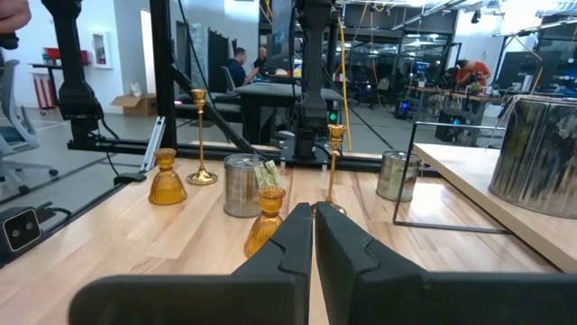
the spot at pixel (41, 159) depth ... 2997 millimeters.
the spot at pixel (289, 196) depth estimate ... 595 millimeters.
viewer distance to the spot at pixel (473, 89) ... 4673 millimeters.
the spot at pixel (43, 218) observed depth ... 416 millimeters.
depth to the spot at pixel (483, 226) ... 523 millimeters.
